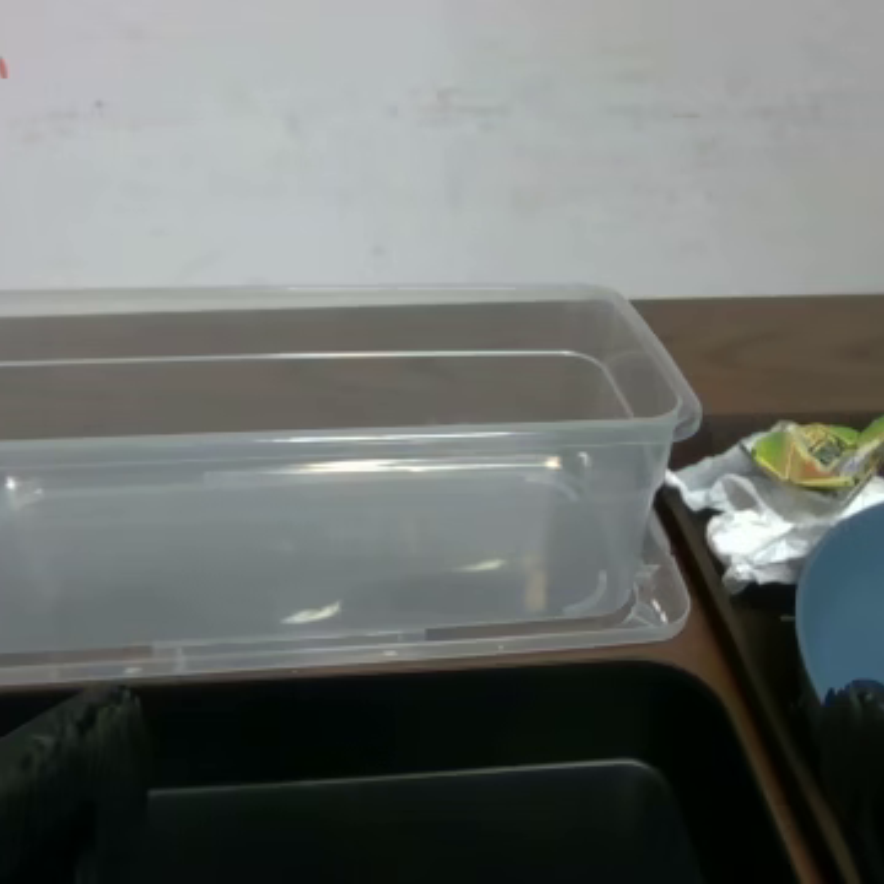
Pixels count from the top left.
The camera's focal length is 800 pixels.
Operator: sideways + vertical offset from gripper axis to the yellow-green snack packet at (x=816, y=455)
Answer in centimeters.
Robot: 14.9 cm right; 8.9 cm down
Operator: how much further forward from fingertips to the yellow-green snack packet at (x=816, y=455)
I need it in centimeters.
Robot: ~24.7 cm
